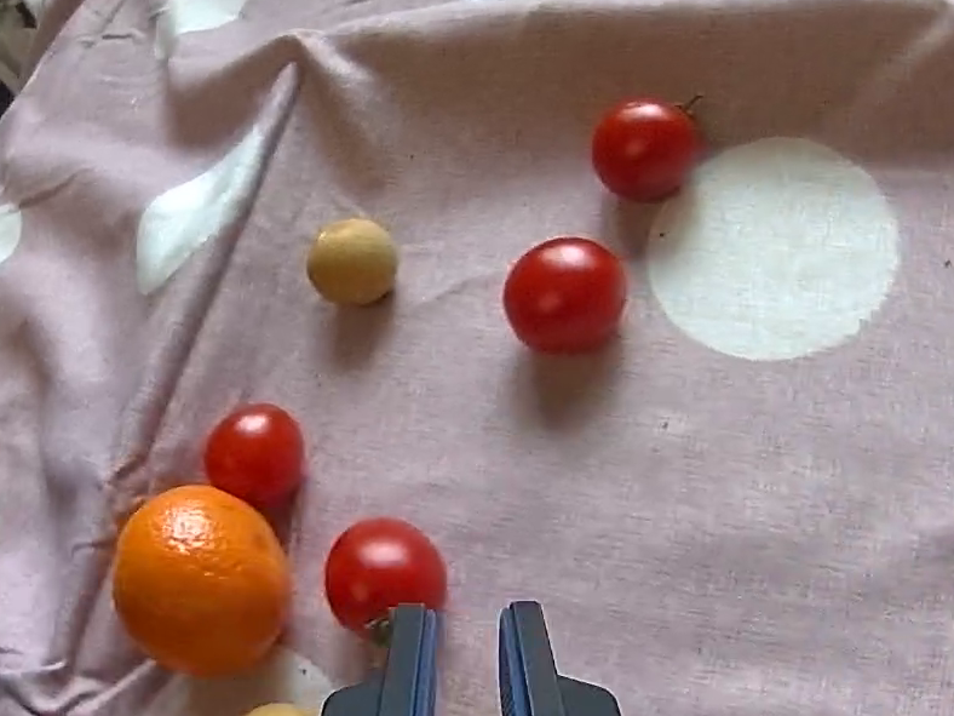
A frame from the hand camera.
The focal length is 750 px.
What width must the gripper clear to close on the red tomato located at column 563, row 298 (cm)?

2.9 centimetres

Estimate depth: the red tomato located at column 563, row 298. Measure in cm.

17.2 centimetres

